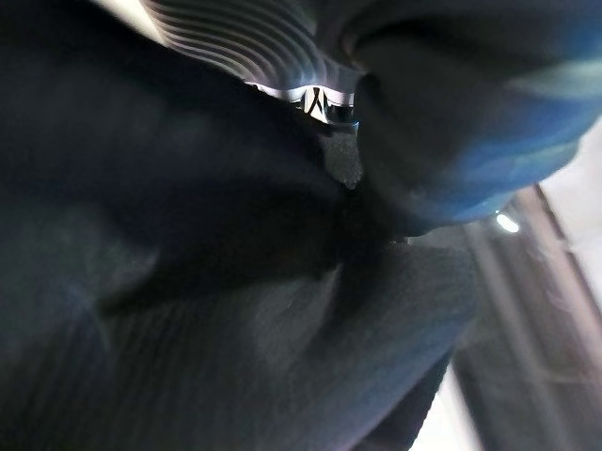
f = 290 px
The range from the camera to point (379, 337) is 6.6 cm.
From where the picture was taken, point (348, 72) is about 7.4 cm away.
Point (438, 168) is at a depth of 6.8 cm.
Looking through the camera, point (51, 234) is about 7.9 cm away.
